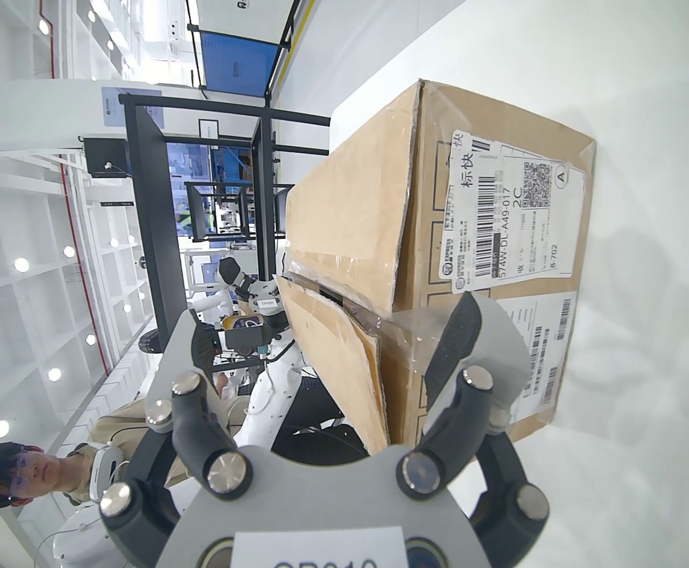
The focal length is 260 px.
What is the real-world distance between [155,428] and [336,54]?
2.505 m

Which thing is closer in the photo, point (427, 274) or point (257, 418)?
point (427, 274)

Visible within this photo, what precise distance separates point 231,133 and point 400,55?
421.0 centimetres

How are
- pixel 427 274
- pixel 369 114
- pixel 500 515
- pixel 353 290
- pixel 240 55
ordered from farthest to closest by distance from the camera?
pixel 240 55 → pixel 369 114 → pixel 353 290 → pixel 427 274 → pixel 500 515

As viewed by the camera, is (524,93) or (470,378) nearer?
(470,378)

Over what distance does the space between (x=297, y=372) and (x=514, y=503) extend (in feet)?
1.660

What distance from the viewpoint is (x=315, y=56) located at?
216.3cm

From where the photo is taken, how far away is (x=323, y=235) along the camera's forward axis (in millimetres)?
241

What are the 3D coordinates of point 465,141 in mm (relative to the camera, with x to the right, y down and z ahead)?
(69, -78, 127)

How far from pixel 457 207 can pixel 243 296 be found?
1.350 feet

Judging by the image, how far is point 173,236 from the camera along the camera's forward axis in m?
0.906

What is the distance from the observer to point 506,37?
8.22 inches

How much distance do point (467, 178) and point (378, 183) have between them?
0.049 meters

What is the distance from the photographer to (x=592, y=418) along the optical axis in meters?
0.189

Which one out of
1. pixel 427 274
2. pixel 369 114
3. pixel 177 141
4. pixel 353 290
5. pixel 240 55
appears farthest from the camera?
pixel 240 55

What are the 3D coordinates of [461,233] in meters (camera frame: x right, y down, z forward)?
(0.070, -0.031, 0.138)

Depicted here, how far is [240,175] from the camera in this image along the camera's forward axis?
11.779 ft

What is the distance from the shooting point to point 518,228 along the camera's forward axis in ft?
0.501

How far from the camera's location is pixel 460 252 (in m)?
0.141

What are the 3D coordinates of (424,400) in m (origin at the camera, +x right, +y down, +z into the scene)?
(0.054, 0.066, 0.153)

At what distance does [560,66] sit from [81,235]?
6.405 m

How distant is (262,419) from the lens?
0.527 m

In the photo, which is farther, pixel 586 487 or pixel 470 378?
pixel 586 487
